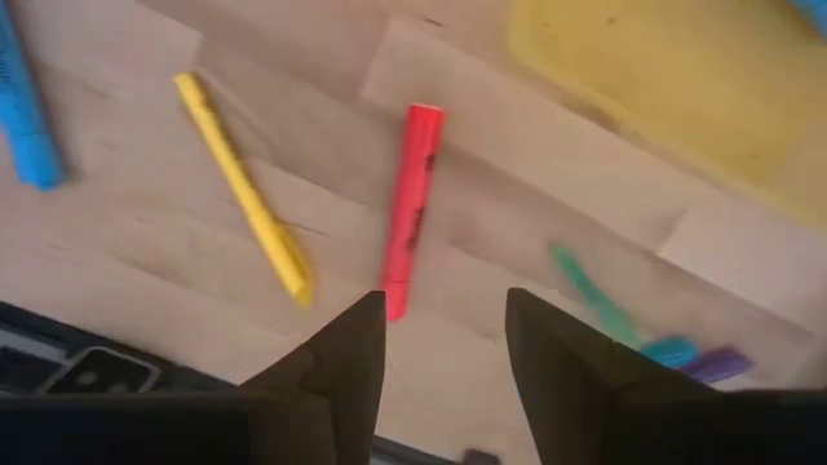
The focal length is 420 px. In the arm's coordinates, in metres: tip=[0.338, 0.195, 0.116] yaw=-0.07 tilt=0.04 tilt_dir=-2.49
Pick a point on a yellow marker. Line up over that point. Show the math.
Yellow marker: pixel (246, 190)
Where the gripper would land: (438, 180)
Gap right in the image: about -0.101 m
Gap up in the image: about -0.003 m
Image right, in the arm's axes = (cos(yaw), sin(yaw)) = (cos(-0.07), sin(-0.07)) = (0.998, -0.070)
Image up, in the arm's axes = (-sin(yaw), cos(yaw)) = (0.070, 0.998)
Move = gap right * image right + gap up * image up = -0.101 * (0.998, -0.070) + (-0.003) * (0.070, 0.998) = (-0.101, 0.004) m
Goal = tip + move = (0.338, 0.195) + (-0.101, 0.004) = (0.237, 0.199) m
Length of the move = sqrt((-0.101)^2 + 0.004^2) = 0.101 m
Lined up to begin with (within 0.02 m)? 0.101 >= 0.02, so no
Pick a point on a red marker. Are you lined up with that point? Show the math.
Red marker: pixel (412, 211)
Where the gripper would land: (438, 180)
Gap right in the image: about -0.013 m
Gap up in the image: about -0.012 m
Image right, in the arm's axes = (cos(yaw), sin(yaw)) = (cos(-0.07), sin(-0.07)) = (0.998, -0.070)
Image up, in the arm's axes = (-sin(yaw), cos(yaw)) = (0.070, 0.998)
Move = gap right * image right + gap up * image up = -0.013 * (0.998, -0.070) + (-0.012) * (0.070, 0.998) = (-0.014, -0.011) m
Goal = tip + move = (0.338, 0.195) + (-0.014, -0.011) = (0.324, 0.184) m
Length of the move = sqrt((-0.014)^2 + (-0.011)^2) = 0.018 m
Lined up (within 0.02 m)? 0.018 < 0.02, so yes
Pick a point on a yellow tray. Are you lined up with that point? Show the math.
Yellow tray: pixel (672, 78)
Where the gripper would land: (438, 180)
Gap right in the image: about 0.116 m
Gap up in the image: about 0.053 m
Image right, in the arm's axes = (cos(yaw), sin(yaw)) = (cos(-0.07), sin(-0.07)) = (0.998, -0.070)
Image up, in the arm's axes = (-sin(yaw), cos(yaw)) = (0.070, 0.998)
Move = gap right * image right + gap up * image up = 0.116 * (0.998, -0.070) + 0.053 * (0.070, 0.998) = (0.119, 0.045) m
Goal = tip + move = (0.338, 0.195) + (0.119, 0.045) = (0.457, 0.240) m
Length of the move = sqrt(0.119^2 + 0.045^2) = 0.127 m
Lined up (within 0.02 m)? 0.127 >= 0.02, so no
